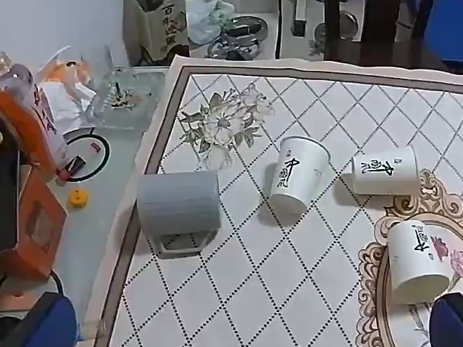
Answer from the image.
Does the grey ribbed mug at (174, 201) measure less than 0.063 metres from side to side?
no
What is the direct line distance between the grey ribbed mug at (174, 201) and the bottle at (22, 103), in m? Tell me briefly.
About 0.265 metres apart.
